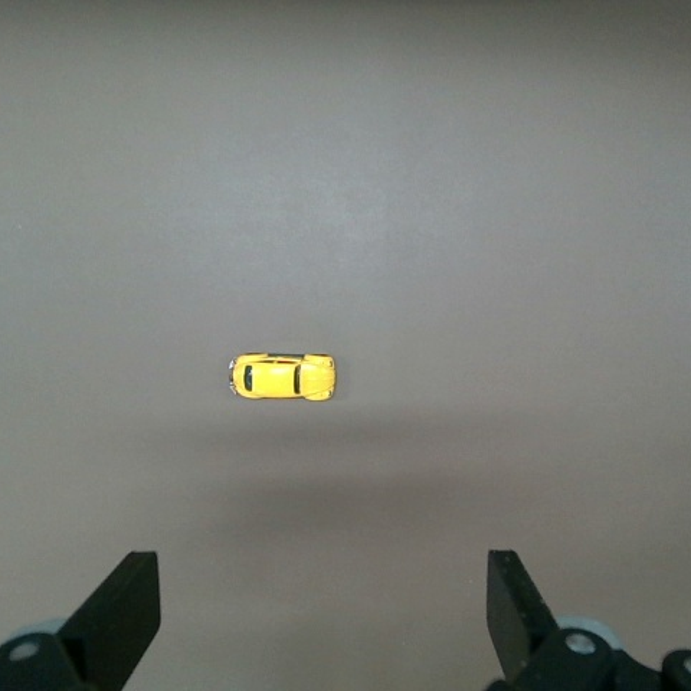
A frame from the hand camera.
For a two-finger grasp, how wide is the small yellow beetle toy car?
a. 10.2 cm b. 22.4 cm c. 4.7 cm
c
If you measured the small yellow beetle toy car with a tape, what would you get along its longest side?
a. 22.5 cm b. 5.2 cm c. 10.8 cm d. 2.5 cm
c
